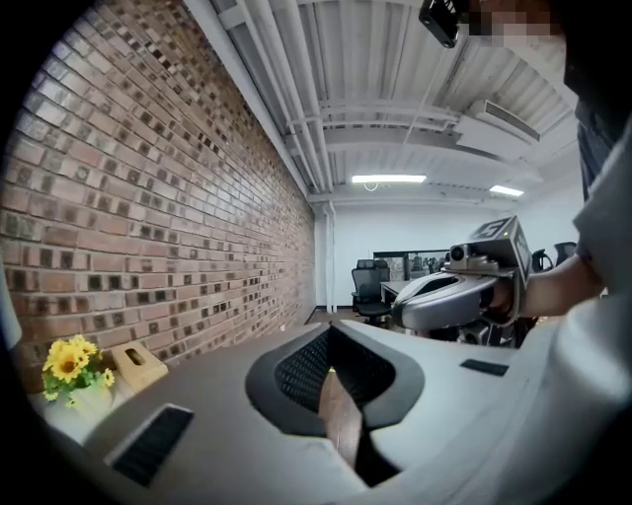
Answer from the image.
**From where the camera stands, is the surface at (305, 171) or the surface at (231, 306) closer?**
surface at (231, 306)

**From where the camera stands, is the surface at (225, 157) or the surface at (450, 241) closer?**
surface at (225, 157)

**From where the camera stands, is the surface at (333, 129) or the surface at (304, 228) closer?**
surface at (333, 129)

